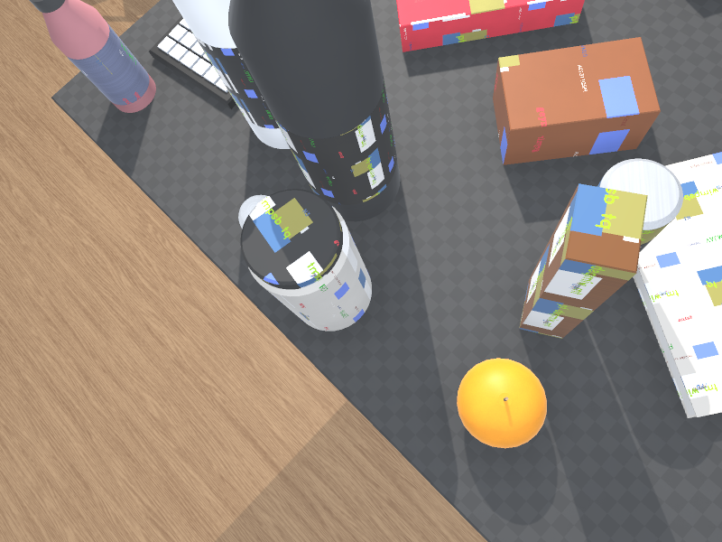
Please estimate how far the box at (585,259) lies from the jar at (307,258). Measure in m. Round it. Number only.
0.17
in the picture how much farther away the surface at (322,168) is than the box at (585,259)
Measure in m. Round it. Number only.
0.14
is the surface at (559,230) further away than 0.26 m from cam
yes
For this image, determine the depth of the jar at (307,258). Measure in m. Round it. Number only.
0.36
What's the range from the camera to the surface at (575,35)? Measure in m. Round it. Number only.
0.56
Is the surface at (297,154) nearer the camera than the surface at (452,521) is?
yes
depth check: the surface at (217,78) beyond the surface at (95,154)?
no
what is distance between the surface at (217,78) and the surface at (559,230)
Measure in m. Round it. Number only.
0.42
